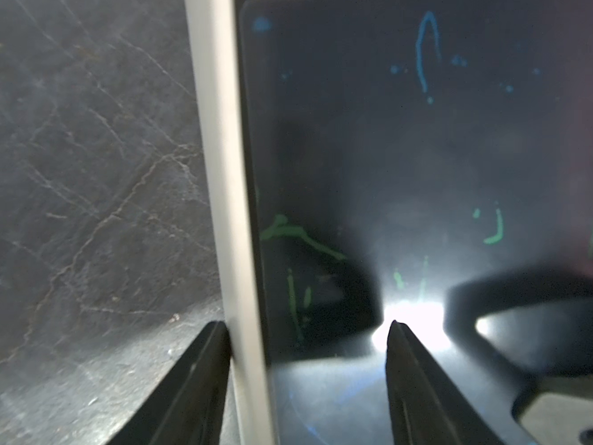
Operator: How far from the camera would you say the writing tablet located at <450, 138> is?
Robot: 9.2 centimetres from the camera.
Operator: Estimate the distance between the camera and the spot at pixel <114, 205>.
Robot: Estimated at 10.1 centimetres.
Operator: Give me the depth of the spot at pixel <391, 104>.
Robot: Depth: 8.8 centimetres.
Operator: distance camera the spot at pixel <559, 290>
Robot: It's 10.3 centimetres away.
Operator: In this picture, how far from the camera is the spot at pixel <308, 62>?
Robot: It's 8.1 centimetres away.
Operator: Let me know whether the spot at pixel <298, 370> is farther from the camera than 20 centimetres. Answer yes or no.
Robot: no
